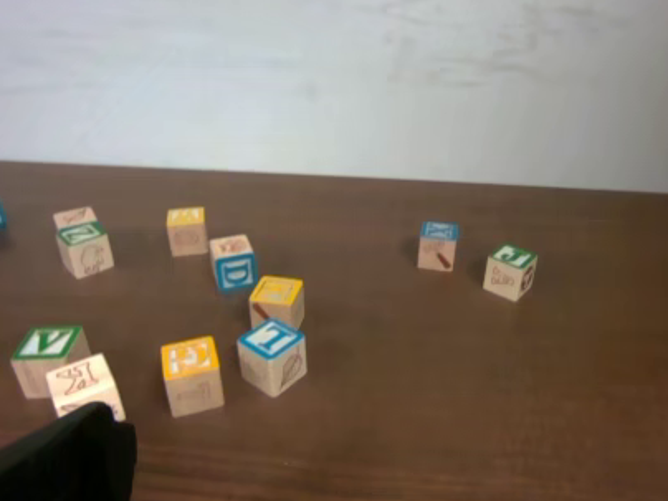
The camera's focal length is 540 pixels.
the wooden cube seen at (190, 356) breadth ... 3.0 centimetres
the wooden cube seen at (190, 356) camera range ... 31.3 centimetres
